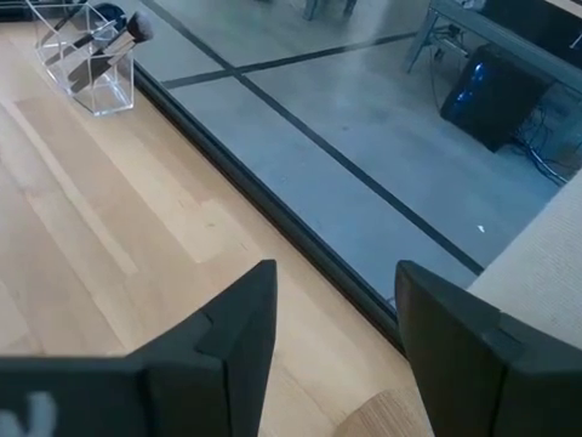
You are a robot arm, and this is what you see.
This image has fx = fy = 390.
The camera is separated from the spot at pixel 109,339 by 321 millimetres.
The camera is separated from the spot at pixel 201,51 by 2442 millimetres.
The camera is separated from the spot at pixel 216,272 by 388 millimetres.
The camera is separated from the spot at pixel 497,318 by 71 millimetres.
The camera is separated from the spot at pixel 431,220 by 1908 millimetres.
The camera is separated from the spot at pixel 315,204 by 1777 millimetres.
